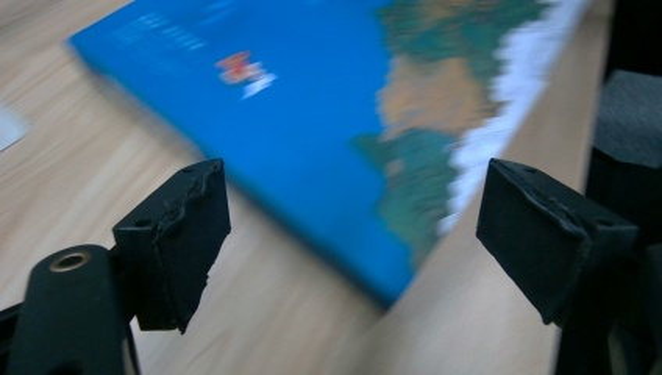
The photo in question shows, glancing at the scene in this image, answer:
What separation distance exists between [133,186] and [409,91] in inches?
6.14

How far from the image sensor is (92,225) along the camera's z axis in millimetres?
168

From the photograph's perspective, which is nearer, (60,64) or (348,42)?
(348,42)

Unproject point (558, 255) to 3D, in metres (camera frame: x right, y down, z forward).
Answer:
(0.049, 0.014, 0.072)

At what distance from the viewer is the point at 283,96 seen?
175mm

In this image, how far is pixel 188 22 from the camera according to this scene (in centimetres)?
20.6

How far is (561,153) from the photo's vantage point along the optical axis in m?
0.198

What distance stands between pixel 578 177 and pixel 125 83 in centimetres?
25.6

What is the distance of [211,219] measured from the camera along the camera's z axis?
0.090 metres

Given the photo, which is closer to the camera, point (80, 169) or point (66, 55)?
point (80, 169)

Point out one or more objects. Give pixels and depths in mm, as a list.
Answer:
- blurred book (313, 117): 169 mm

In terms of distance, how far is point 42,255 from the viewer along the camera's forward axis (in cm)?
15.9

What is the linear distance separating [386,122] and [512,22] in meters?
0.125

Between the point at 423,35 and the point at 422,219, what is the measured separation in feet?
0.397

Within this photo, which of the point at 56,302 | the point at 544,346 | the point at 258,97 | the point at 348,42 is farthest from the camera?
the point at 348,42

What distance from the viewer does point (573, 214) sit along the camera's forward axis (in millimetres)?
71

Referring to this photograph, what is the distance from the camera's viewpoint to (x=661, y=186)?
0.288 meters

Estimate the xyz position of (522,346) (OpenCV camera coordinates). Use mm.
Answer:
(81, 67, 142)
